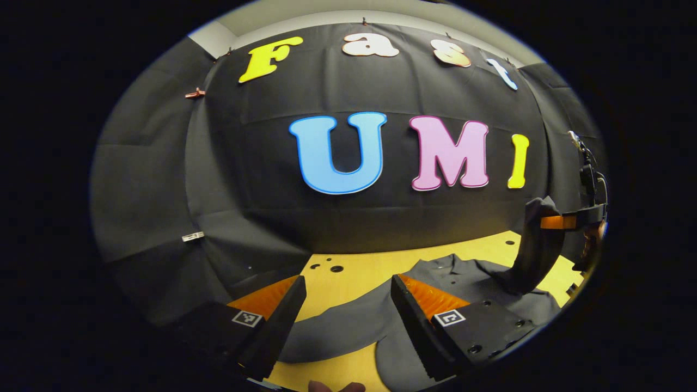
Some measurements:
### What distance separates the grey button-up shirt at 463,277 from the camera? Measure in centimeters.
42.8 cm from the camera.

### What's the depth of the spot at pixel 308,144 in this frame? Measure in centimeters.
Estimated at 56.9 cm.

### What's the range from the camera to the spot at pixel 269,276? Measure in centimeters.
That's 67.2 cm.

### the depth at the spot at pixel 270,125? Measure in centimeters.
Roughly 54.9 cm.

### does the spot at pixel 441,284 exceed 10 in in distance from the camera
Yes

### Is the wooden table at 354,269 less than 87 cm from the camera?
Yes

